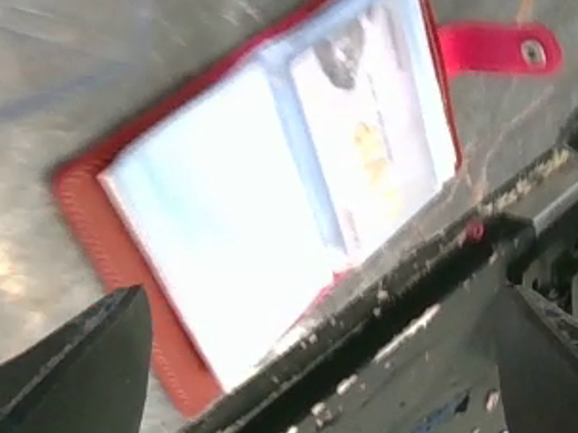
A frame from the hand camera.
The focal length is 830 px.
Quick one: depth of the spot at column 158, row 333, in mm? 264 millimetres
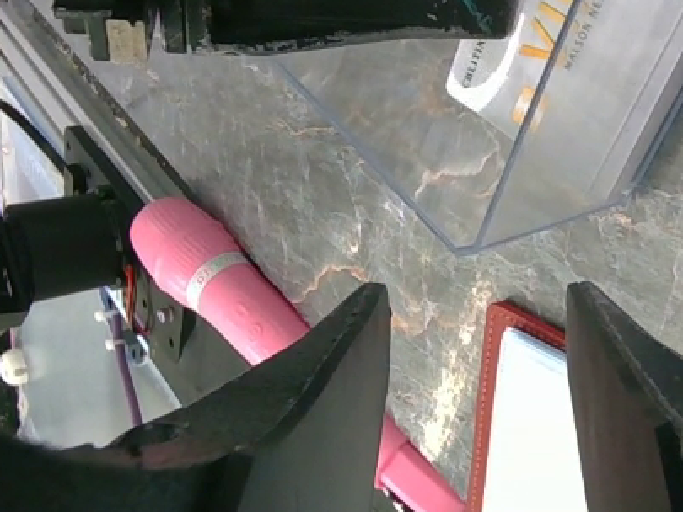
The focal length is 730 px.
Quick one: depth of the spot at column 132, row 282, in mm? 502 millimetres
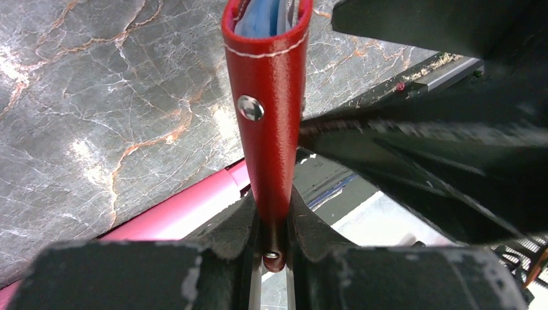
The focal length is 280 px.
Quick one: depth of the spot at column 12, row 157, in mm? 149 millimetres
